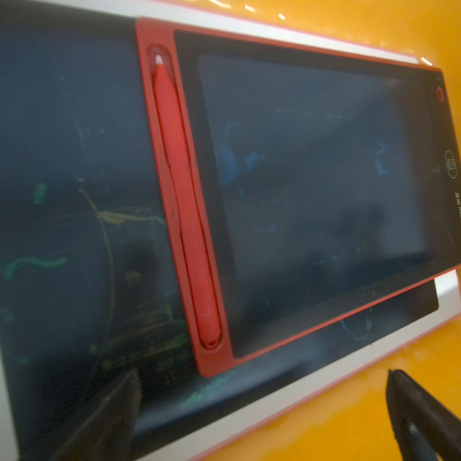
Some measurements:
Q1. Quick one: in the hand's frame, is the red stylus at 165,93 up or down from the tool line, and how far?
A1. Up 0.089 metres.

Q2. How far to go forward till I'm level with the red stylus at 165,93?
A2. 0.056 metres.

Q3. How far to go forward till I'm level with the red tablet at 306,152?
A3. 0.076 metres.

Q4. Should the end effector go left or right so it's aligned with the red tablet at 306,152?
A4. Right.

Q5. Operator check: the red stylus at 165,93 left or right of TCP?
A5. Left.

